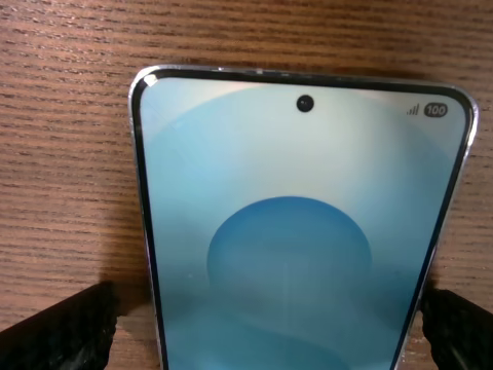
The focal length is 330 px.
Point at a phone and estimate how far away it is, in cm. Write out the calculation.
Location: (299, 165)
Opposite edges: (143, 217), (444, 217)
Size in pixels = 444 - 143 = 301 px
Real size ≈ 7.5 cm
Distance = focal length × real size / size in pixels = 330 × 7.5 / 301 = 8.2 cm
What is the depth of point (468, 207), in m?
0.088
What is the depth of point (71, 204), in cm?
8.5
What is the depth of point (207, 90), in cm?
6.8
